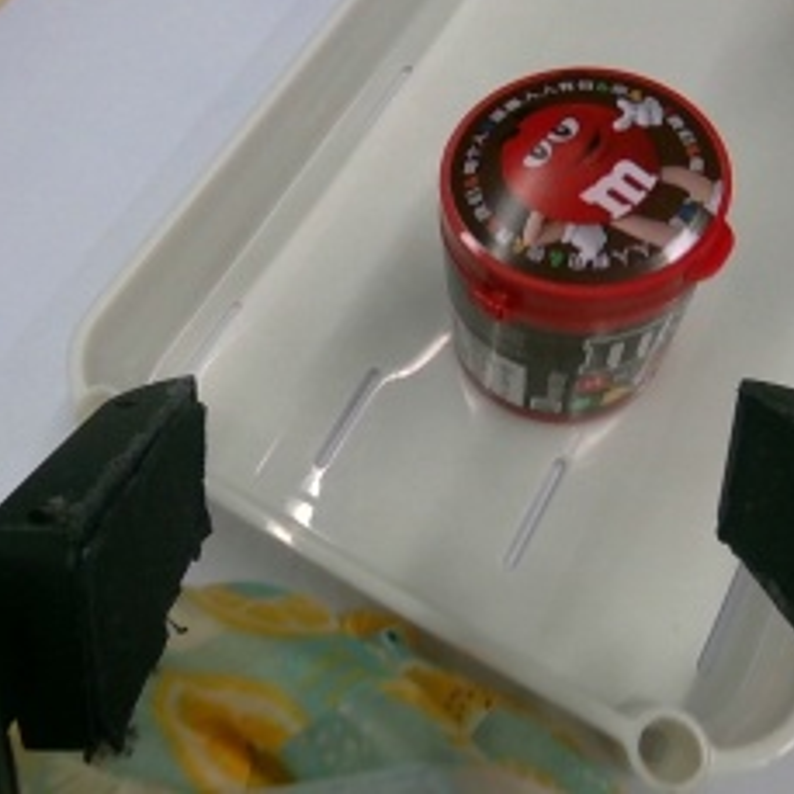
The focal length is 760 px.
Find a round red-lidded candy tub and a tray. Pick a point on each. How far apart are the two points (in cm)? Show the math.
Round red-lidded candy tub: at (584, 171), depth ≈ 16.7 cm
Tray: at (525, 528), depth ≈ 21.7 cm
Difference in the image plane ≈ 8.9 cm
Depth difference = 21.7 - 16.7 = 5.0 cm
Total distance = sqrt(difference in the image plane^2 + depth difference^2) = sqrt(8.9^2 + 5.0^2) = 10.2 cm
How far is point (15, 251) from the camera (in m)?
0.286
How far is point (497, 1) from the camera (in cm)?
30.3
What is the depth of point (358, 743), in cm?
12.7
